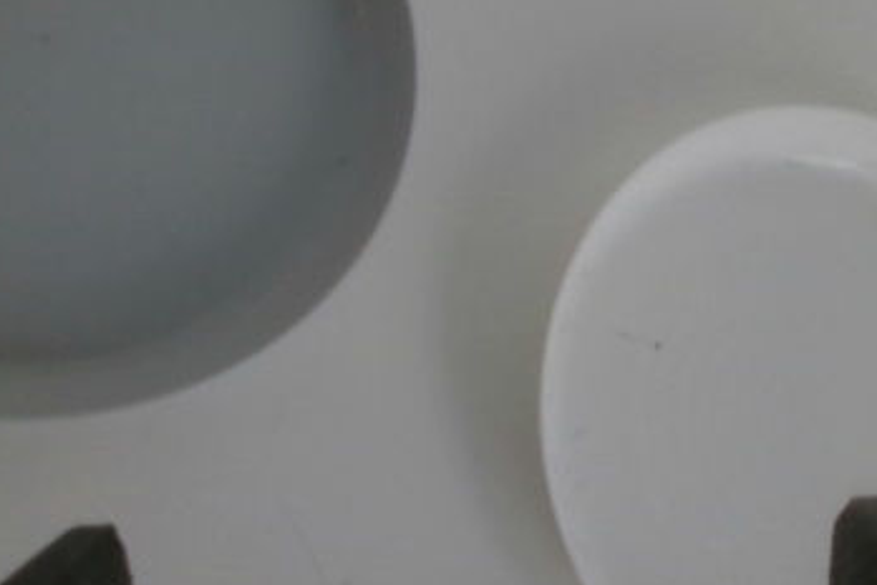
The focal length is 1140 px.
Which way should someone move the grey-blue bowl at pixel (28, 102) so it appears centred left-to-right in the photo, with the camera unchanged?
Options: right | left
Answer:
right
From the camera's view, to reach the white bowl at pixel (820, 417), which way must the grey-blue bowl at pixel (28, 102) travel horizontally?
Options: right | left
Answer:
right
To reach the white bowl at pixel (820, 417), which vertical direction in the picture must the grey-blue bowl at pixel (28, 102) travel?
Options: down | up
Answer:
down
